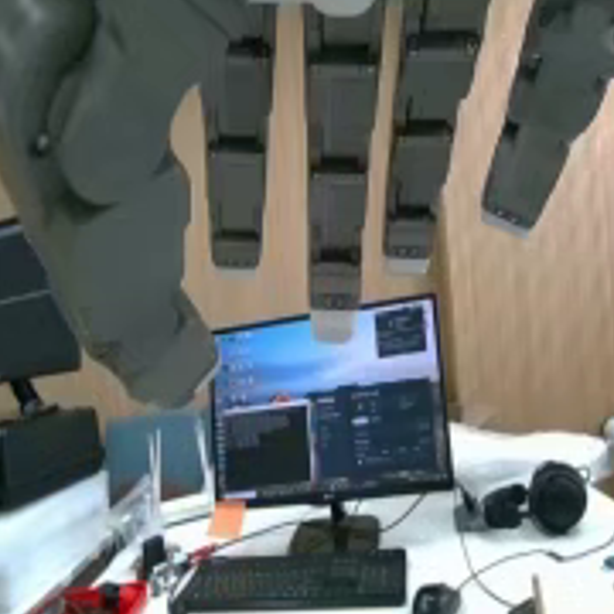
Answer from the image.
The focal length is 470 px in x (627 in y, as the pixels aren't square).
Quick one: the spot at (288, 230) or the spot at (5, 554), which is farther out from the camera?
The spot at (288, 230)

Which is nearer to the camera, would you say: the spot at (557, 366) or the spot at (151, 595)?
The spot at (151, 595)

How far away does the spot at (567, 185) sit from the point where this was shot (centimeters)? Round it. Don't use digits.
Two hundred forty-nine centimetres

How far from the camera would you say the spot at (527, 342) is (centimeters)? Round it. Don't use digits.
Two hundred forty-seven centimetres

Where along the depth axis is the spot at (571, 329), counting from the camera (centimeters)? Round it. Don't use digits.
Two hundred forty-seven centimetres

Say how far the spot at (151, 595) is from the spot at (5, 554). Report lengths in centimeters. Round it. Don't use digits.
Thirty-two centimetres

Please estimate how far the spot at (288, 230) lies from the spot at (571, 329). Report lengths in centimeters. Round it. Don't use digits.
One hundred sixty-two centimetres

